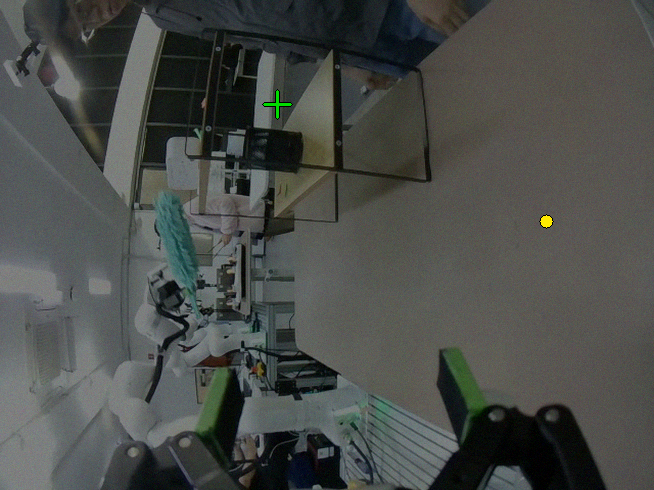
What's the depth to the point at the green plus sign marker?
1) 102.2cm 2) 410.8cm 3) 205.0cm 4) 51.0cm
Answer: 3) 205.0cm
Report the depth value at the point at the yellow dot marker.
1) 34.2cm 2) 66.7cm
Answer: 1) 34.2cm
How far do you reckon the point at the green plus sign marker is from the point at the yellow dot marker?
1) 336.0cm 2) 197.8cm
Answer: 2) 197.8cm
